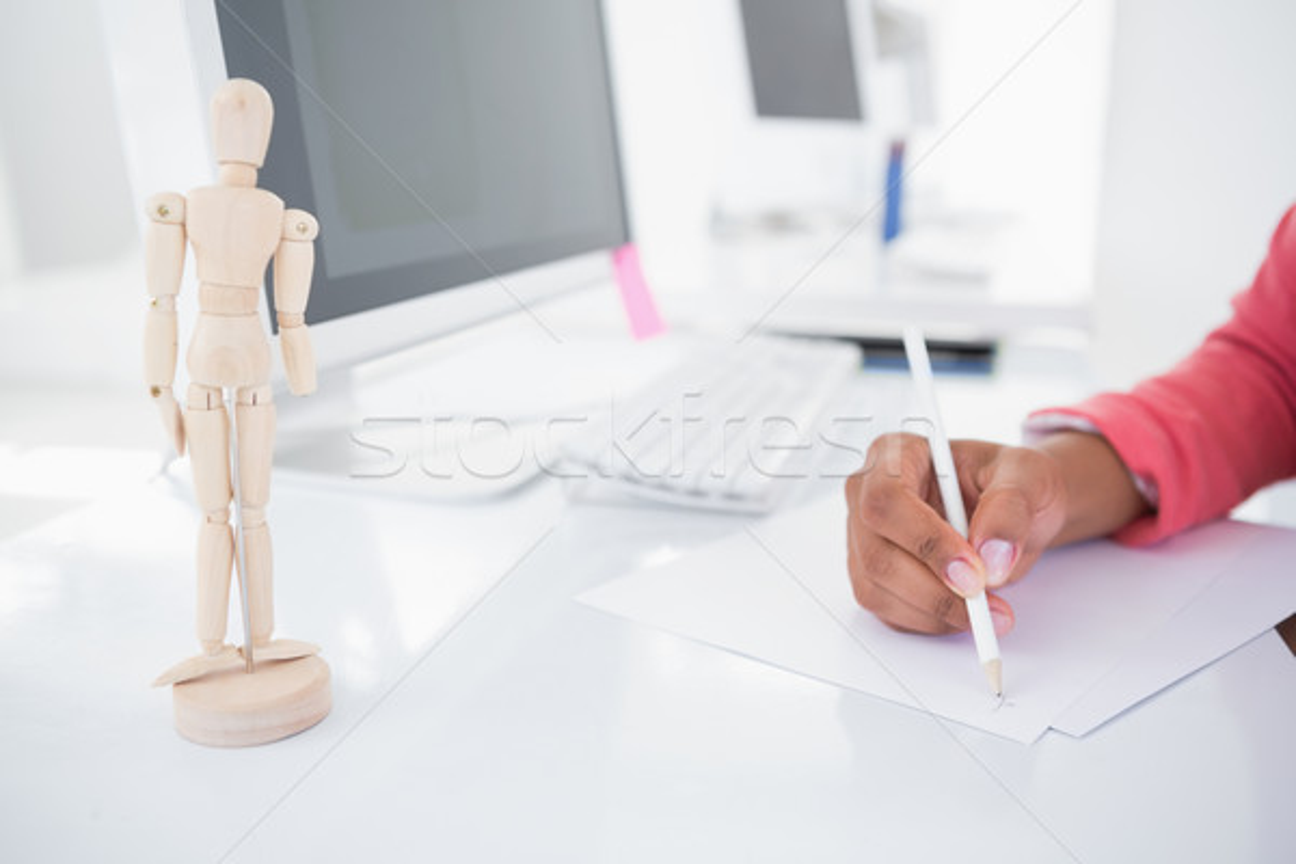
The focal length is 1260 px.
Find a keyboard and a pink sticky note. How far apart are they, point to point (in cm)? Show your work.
Keyboard: at (722, 426), depth ≈ 77.6 cm
Pink sticky note: at (636, 292), depth ≈ 96.6 cm
Gap in the image plane ≈ 11.7 cm
Depth gap = 96.6 − 77.6 = 19.0 cm
Total distance = √(gap in the image plane² + depth gap²) = √(11.7² + 19.0²) = 22.3 cm
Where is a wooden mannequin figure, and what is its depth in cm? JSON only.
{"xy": [243, 450], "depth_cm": 49.7}
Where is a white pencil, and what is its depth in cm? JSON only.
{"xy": [953, 500], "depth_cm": 57.3}
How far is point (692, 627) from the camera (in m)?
0.576
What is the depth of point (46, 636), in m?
0.564
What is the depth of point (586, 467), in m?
0.727
